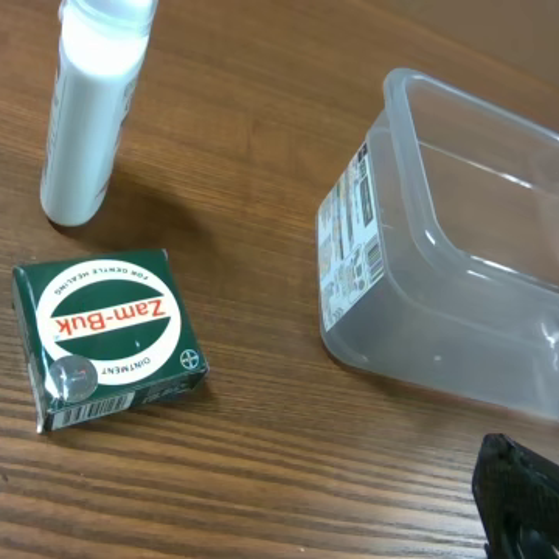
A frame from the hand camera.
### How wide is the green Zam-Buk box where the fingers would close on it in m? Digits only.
0.062

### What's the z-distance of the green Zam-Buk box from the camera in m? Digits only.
0.188

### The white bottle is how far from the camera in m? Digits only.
0.177

